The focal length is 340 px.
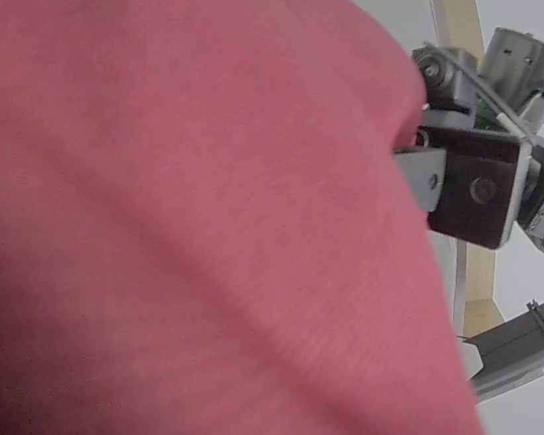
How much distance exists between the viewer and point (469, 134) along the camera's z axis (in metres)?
0.133

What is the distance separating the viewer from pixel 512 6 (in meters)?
0.402

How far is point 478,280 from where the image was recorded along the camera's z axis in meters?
0.571

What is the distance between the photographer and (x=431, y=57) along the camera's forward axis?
0.505ft

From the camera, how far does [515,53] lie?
17.3cm
